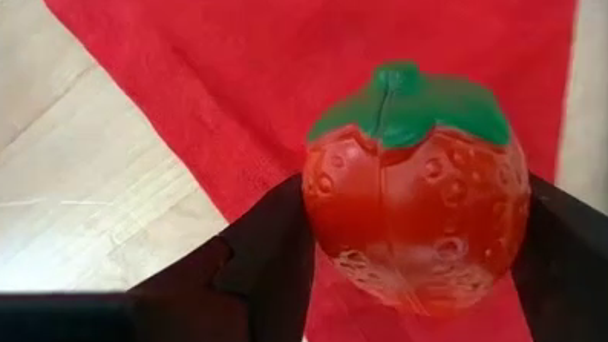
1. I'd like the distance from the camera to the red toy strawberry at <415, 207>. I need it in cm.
7.5
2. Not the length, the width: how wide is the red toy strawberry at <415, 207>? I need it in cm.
3.9
